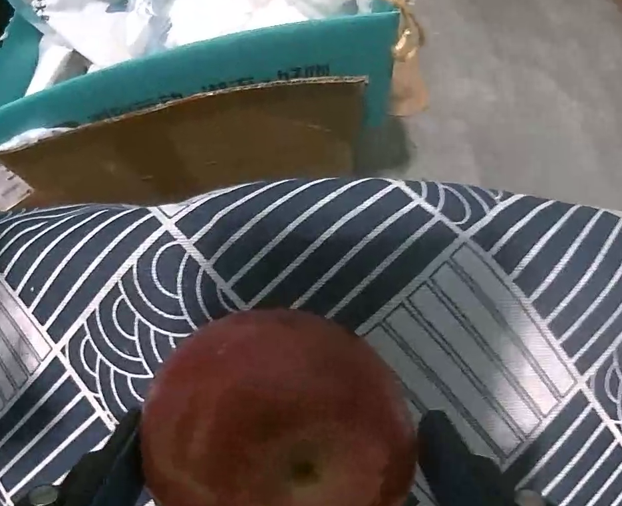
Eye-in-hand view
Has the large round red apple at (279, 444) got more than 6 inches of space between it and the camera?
No.

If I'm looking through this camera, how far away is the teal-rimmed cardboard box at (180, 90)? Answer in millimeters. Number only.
268

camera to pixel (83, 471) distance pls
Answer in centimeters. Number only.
7.0

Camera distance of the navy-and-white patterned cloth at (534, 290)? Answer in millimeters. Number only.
131

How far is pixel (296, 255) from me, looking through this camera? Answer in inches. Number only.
5.5

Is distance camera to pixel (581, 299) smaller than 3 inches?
No.

